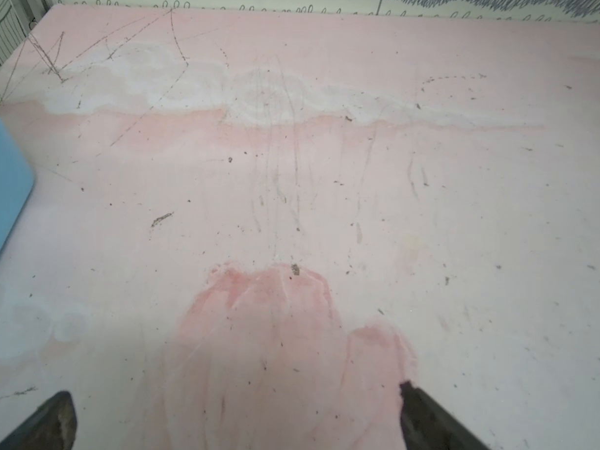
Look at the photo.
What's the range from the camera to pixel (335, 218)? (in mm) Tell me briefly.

From the viewpoint of this photo, pixel (335, 218) is 203 mm away.

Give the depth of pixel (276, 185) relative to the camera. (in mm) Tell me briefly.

Pixel (276, 185) sits 211 mm from the camera.

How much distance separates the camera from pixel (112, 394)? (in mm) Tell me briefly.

The z-distance from the camera to pixel (112, 394) is 132 mm.

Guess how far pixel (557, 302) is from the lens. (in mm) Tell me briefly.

From where the picture was taken, pixel (557, 302) is about 193 mm away.

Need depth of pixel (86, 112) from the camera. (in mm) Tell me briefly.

Pixel (86, 112) has a depth from the camera of 225 mm.

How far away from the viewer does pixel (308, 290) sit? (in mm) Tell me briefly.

The camera is separated from pixel (308, 290) by 174 mm.

